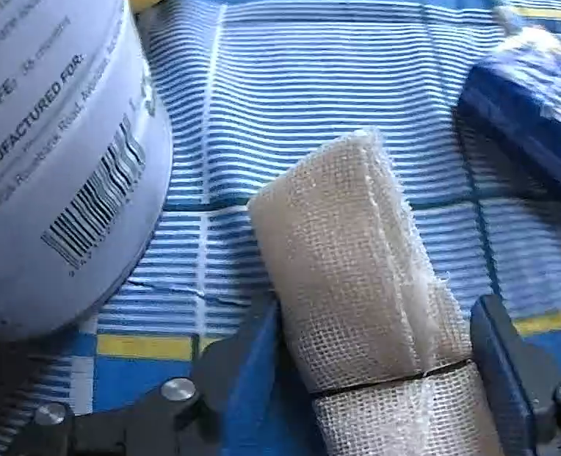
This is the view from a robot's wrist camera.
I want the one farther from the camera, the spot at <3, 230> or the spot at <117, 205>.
The spot at <117, 205>, it's more distant.
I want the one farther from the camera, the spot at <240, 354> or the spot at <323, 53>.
The spot at <323, 53>, it's more distant.
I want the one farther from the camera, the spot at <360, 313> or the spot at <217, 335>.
The spot at <217, 335>, it's more distant.
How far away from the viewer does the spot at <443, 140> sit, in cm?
The spot at <443, 140> sits about 15.1cm away.
